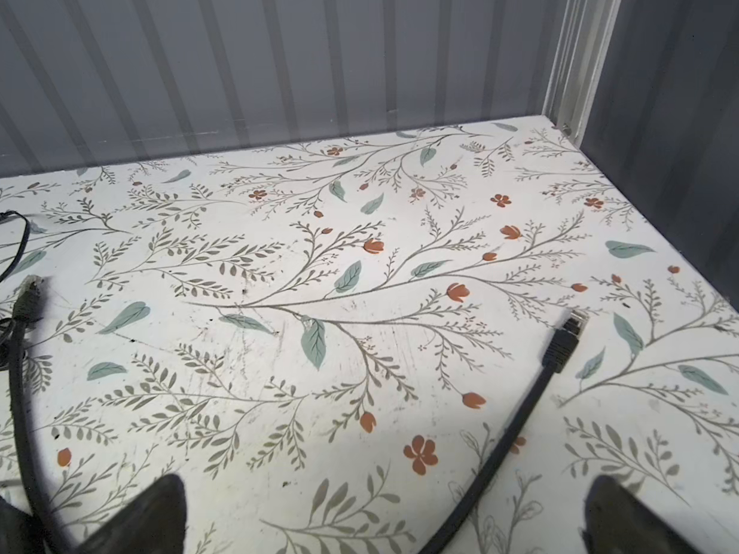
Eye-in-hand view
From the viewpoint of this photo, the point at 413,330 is twenty-five centimetres away.
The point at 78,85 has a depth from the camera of forty-one centimetres.
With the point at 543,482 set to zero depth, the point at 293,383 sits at five centimetres.
